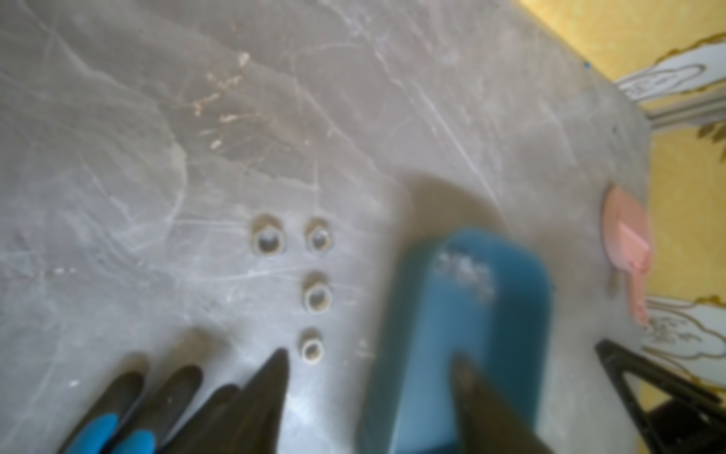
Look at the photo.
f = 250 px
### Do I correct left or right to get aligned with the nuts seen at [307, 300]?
left

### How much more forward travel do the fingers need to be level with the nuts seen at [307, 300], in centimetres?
9.4

